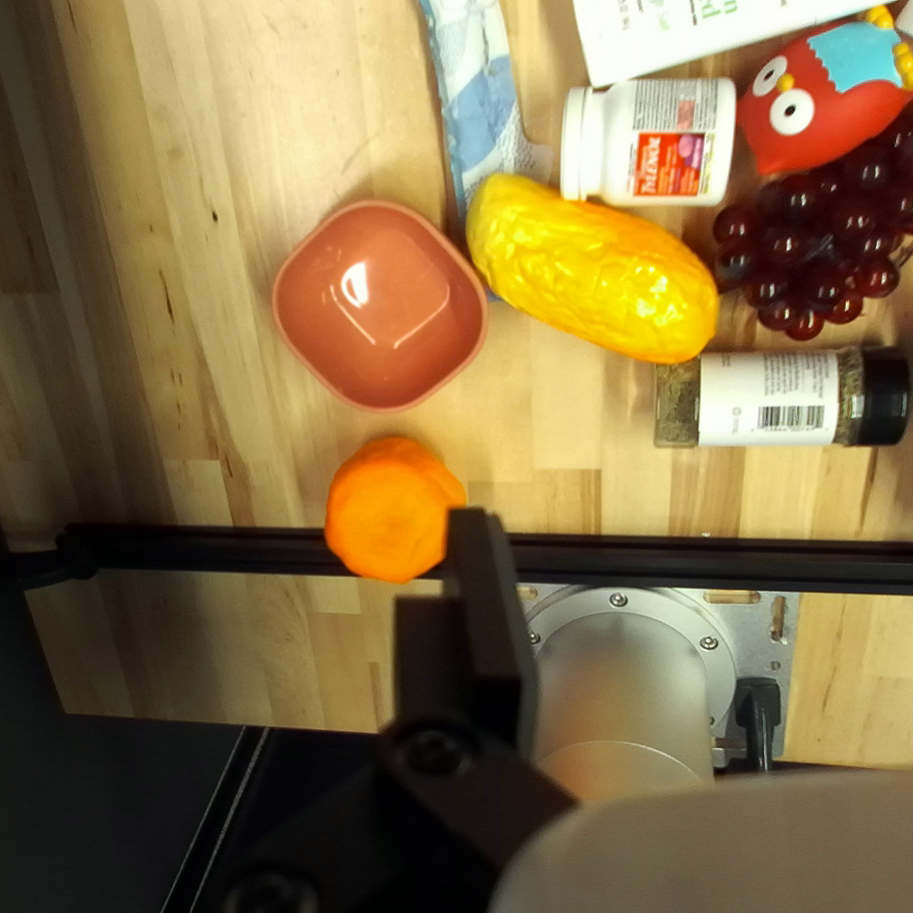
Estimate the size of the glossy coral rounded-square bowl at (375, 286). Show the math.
Actual size ≈ 9.5 cm
Opposite edges: (308, 234), (451, 377)
Apparent size = √((451 - 308)² + (377 - 234)²) = 202 px
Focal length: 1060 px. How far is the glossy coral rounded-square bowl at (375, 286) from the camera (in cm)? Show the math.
Distance = focal length × actual size / apparent size = 1060 × 9.5 / 202 = 49.9 cm
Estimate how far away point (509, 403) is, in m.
0.545
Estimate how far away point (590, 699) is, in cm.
51.0
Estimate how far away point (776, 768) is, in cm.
63.1
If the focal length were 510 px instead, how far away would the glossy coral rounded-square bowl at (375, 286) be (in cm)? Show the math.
Distance = focal length × actual size / apparent size = 510 × 9.5 / 202 = 24.0 cm
